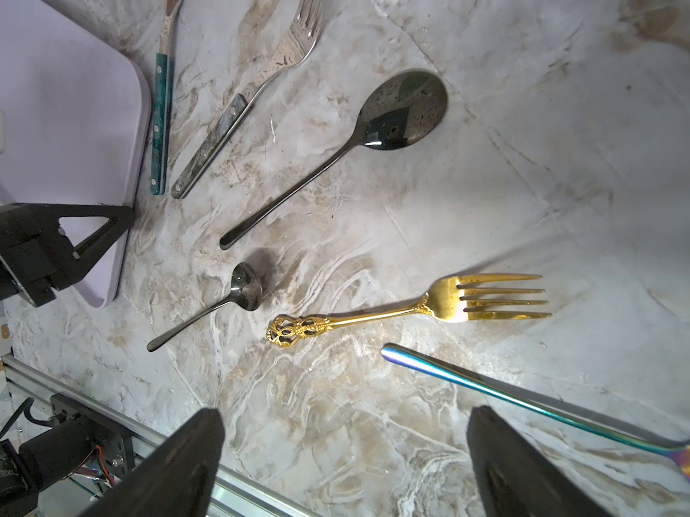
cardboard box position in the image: Can't see any cardboard box
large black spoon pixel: (369,134)
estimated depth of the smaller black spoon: 9 in
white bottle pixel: No white bottle in this image
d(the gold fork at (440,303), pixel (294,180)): 5 in
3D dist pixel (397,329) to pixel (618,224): 5 in
